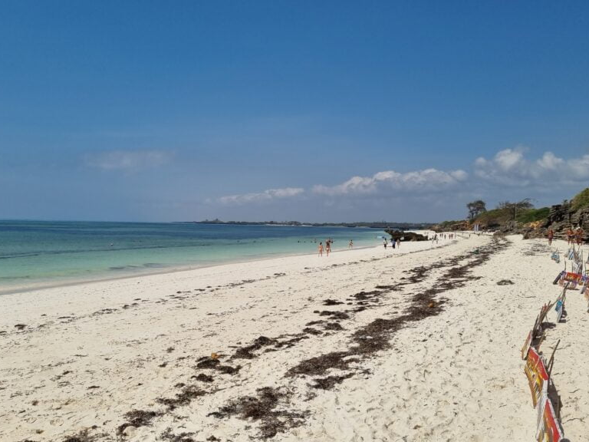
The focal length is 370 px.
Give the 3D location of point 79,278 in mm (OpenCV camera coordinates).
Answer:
(-11882, 3216, 19902)

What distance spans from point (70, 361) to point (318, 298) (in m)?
8.04

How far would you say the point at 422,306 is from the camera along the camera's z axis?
11273 millimetres

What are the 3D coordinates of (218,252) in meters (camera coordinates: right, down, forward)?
(-8.22, 3.36, 39.45)

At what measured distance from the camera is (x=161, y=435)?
4684 mm

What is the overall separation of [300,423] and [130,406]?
102 inches

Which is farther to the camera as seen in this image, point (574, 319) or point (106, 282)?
point (106, 282)

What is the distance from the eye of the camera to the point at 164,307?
12564mm

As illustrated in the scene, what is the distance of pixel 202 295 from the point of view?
1491 cm

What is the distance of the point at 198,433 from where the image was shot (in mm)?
4743

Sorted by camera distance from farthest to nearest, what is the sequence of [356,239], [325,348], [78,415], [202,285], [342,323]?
1. [356,239]
2. [202,285]
3. [342,323]
4. [325,348]
5. [78,415]

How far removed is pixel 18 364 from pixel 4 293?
1071 cm

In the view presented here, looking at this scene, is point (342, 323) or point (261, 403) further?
point (342, 323)

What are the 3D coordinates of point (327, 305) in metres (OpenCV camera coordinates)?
(1.02, 2.75, 12.12)

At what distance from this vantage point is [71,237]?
2467 inches

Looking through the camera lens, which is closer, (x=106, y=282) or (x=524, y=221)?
(x=106, y=282)

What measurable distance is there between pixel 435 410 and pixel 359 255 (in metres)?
29.4

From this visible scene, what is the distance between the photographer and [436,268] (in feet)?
69.5

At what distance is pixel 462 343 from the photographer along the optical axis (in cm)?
762

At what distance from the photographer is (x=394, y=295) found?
1358cm

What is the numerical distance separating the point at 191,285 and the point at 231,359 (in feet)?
34.4

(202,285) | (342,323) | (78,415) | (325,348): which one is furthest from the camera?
(202,285)

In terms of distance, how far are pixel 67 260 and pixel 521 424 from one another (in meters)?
31.3
